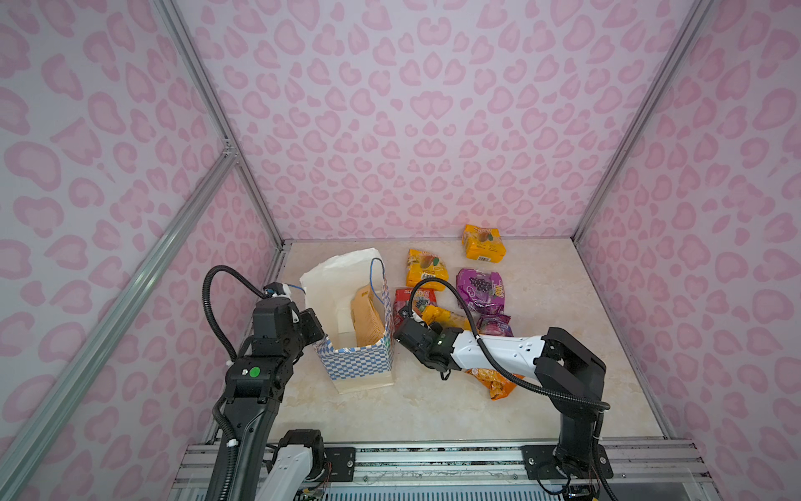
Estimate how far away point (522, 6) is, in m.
0.732
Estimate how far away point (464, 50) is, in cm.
79.2
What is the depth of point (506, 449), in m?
0.779
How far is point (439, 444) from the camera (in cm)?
79.9
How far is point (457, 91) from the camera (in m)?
0.859
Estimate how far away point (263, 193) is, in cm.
108.9
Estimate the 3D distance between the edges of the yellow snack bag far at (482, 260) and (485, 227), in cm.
14.2
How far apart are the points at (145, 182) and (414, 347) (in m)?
0.676
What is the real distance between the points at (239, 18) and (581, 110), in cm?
91.6
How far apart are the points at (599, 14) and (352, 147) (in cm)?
70.6
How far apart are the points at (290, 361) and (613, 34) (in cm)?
103.3
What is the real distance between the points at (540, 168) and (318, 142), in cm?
72.1
